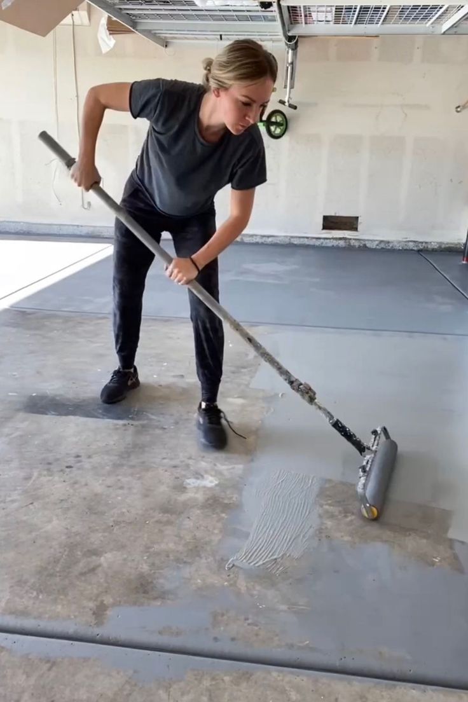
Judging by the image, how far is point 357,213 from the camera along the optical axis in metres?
5.97

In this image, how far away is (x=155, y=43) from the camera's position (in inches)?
219

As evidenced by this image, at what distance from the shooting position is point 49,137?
1926mm

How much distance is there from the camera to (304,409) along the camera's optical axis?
7.54ft

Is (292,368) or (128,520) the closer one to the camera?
(128,520)

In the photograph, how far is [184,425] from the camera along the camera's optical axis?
2.15 meters

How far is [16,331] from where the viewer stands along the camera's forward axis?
3.05m

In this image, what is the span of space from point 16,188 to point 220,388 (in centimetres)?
480

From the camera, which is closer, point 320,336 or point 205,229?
point 205,229

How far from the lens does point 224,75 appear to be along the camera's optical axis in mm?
1552

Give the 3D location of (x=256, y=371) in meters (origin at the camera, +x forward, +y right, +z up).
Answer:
(2.67, 0.10, -0.09)

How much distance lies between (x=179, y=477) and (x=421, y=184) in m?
4.88

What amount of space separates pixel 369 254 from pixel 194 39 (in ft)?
8.48

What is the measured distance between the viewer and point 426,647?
1.21 m

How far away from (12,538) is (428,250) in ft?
17.4

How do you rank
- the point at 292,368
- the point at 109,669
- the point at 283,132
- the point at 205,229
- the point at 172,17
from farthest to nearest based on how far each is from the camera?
the point at 283,132 > the point at 172,17 > the point at 292,368 > the point at 205,229 > the point at 109,669

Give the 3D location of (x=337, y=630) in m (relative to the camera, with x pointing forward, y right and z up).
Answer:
(1.25, 0.21, -0.58)

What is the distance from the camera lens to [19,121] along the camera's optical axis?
6113 millimetres

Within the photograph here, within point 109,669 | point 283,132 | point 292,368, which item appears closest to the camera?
point 109,669

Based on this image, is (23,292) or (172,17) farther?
(172,17)

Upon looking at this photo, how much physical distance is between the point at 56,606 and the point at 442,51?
574 centimetres

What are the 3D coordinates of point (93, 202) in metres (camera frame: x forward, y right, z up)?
(6.25, -1.46, 1.54)

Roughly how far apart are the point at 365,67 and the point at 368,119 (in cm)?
46
